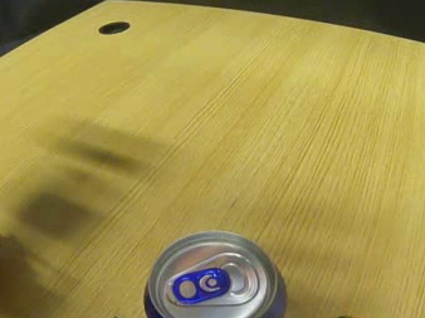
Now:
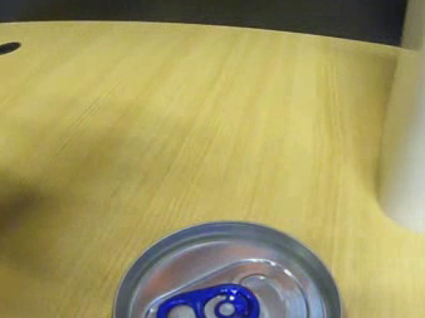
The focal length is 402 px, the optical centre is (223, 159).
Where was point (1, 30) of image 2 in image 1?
[110, 8]
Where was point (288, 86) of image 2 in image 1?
[410, 104]
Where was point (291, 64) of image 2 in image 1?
[414, 77]
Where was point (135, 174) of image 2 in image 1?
[254, 184]
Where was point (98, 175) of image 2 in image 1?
[215, 181]
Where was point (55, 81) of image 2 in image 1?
[169, 71]
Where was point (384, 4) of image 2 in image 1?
out of view
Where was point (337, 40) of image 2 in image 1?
out of view
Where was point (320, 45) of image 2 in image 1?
out of view
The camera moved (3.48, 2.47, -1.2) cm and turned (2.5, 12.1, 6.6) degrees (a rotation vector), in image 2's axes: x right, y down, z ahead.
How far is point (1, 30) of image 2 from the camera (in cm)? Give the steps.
Same point in image 1: (110, 8)
Lens distortion: too large to triangulate
Estimated depth: about 64.1 cm
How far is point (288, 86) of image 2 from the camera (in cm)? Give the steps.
Same point in image 1: (410, 104)
Lens distortion: too large to triangulate
Estimated depth: about 45.8 cm
